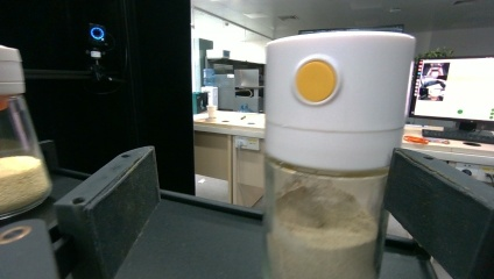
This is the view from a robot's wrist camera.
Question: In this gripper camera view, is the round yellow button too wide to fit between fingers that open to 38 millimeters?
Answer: no

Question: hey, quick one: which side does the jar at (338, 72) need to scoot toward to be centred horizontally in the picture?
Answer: left

